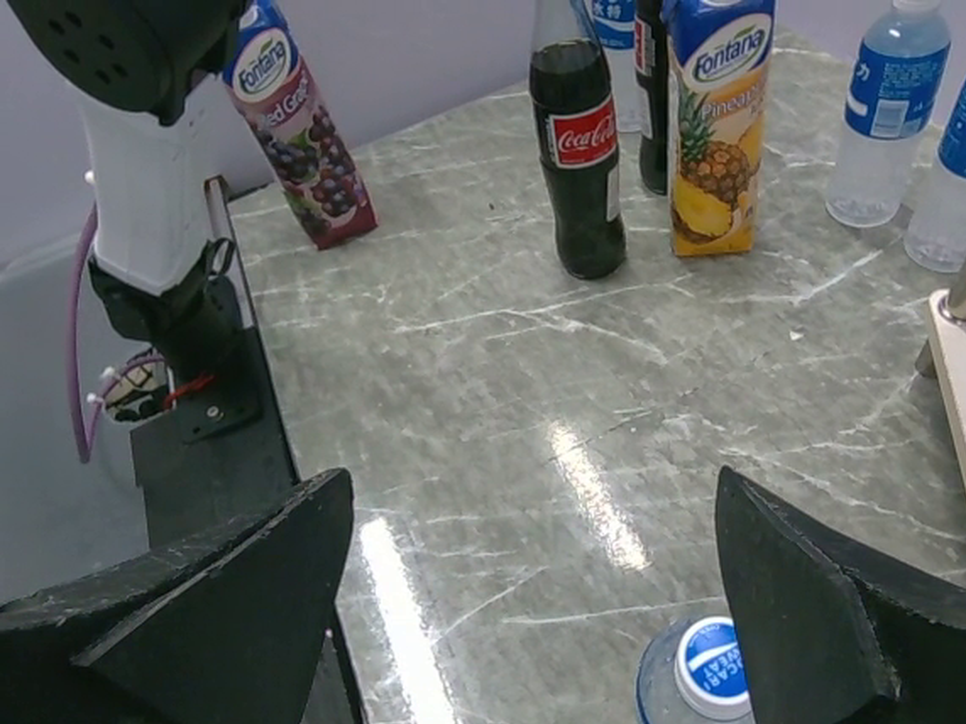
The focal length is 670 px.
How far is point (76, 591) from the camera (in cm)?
8.1
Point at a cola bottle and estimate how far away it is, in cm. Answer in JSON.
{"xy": [652, 54], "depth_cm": 55.5}
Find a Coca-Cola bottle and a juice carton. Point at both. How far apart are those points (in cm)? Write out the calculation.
Coca-Cola bottle: pixel (569, 71), depth: about 46.3 cm
Juice carton: pixel (719, 38), depth: about 45.0 cm
Gap in the image plane: about 10.4 cm
Depth gap = 46.3 - 45.0 = 1.3 cm
Straight-line distance = sqrt(gap in the image plane^2 + depth gap^2) = sqrt(10.4^2 + 1.3^2) = 10.5 cm
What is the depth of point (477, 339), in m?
0.598
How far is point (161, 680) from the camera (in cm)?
7.9
